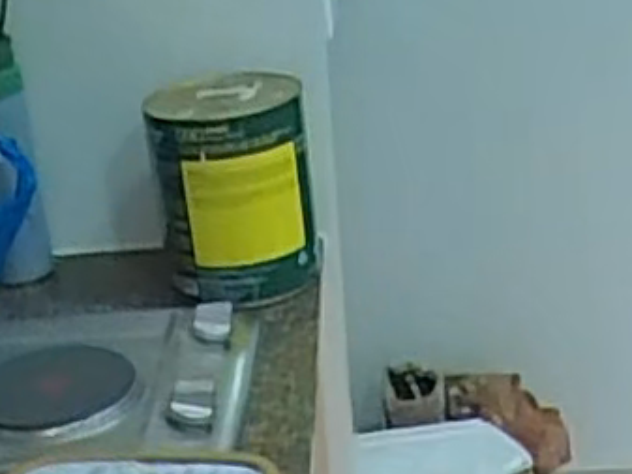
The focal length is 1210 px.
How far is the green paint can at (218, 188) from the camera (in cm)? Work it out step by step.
Edges: (236, 71), (236, 306)
Physical size ≈ 24.6 cm
Size in the image = 306 − 71 = 235 px
Depth = focal length × physical size / size in the image = 1210 × 24.6 / 235 = 126.7 cm
